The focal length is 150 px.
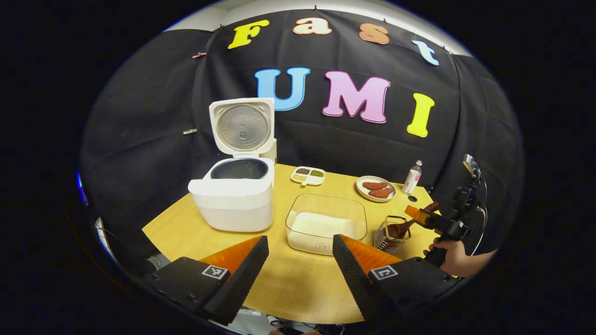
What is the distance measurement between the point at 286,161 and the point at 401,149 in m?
0.69

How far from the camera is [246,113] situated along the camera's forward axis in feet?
1.50

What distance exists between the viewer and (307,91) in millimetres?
694

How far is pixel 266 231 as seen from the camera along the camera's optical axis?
1.340 ft

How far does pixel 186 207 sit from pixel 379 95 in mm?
1052

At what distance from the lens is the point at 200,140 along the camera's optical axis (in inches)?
34.87

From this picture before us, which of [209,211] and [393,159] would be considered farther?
[393,159]

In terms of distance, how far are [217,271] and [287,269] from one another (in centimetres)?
30.7

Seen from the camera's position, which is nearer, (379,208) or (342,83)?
(379,208)

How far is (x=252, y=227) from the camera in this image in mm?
366

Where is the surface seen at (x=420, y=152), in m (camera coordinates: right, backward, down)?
(0.715, -0.648, -0.122)

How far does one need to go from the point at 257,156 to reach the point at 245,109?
8.46 inches

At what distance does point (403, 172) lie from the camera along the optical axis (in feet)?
2.41

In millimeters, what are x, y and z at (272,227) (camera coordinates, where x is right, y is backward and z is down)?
(-82, -427, 200)

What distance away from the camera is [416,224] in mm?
384

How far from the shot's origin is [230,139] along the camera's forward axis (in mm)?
518

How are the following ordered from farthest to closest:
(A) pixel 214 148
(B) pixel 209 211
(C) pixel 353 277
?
1. (A) pixel 214 148
2. (B) pixel 209 211
3. (C) pixel 353 277

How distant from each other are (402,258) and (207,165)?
49.78 inches

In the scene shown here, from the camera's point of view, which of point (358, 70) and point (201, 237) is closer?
point (201, 237)

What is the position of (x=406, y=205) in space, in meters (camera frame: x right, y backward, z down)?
(0.475, -0.514, 0.177)

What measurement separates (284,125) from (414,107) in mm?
758

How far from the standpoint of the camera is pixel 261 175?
53.2cm

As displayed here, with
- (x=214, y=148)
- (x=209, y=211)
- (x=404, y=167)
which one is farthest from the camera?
(x=214, y=148)
